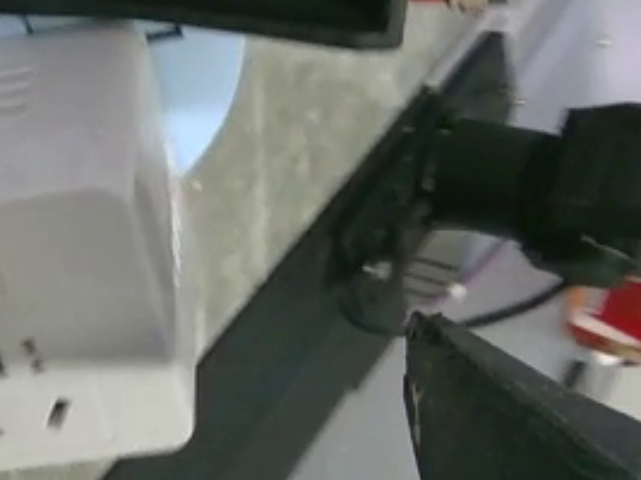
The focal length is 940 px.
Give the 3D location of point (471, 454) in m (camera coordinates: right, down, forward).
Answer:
(0.018, 0.026, 0.120)

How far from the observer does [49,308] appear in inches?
5.41

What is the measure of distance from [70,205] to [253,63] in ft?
0.937

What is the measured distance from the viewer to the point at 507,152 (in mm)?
519

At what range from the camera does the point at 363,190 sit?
503 mm

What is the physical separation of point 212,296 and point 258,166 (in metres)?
0.062

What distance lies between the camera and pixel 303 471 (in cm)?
52.1

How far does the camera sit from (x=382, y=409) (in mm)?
589

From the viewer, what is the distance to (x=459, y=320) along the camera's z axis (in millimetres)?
658

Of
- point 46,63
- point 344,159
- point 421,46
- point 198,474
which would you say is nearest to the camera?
point 46,63

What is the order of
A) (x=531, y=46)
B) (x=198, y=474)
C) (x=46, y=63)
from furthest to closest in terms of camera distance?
(x=531, y=46) > (x=198, y=474) > (x=46, y=63)

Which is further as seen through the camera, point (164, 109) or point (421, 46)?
point (421, 46)

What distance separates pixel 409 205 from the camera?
0.536m

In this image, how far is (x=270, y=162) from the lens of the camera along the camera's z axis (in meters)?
0.431

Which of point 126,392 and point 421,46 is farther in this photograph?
point 421,46

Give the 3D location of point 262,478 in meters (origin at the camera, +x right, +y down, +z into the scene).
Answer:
(-0.030, 0.122, 0.483)

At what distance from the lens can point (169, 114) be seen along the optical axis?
0.190 m

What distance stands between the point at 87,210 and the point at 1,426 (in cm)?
4.5

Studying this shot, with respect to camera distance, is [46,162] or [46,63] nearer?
[46,162]

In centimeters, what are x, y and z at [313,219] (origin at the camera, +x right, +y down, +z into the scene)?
(-0.5, -1.0, 47.6)

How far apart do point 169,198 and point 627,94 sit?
2.394 ft

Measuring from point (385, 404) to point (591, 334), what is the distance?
13.45 inches

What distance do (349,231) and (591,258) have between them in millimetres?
118
